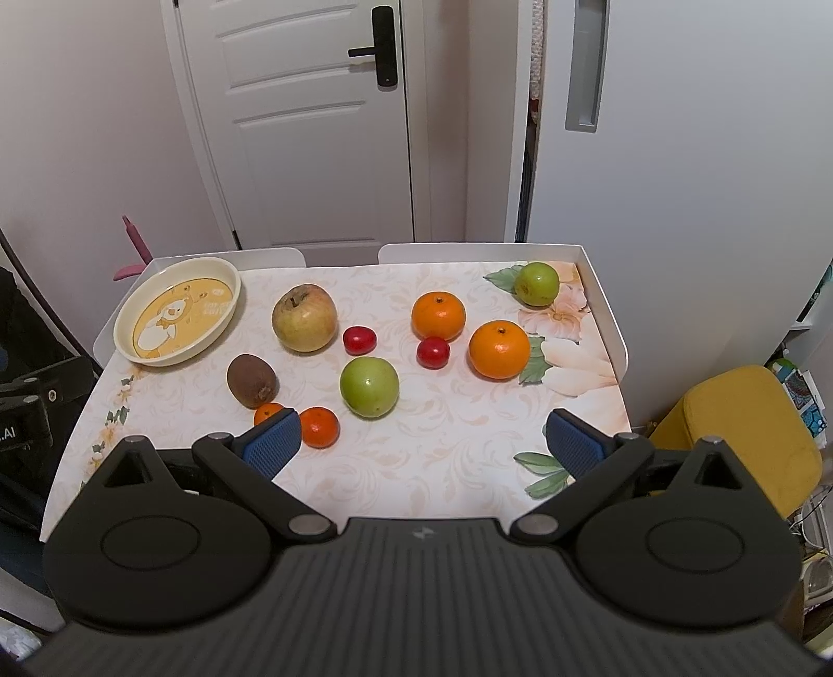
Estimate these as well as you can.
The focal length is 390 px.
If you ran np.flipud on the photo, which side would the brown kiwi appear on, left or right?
left
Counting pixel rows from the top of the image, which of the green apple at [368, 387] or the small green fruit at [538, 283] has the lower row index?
the small green fruit
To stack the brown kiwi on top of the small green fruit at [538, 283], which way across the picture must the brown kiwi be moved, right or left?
right
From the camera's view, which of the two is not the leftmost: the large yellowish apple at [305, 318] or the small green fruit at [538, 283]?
the small green fruit
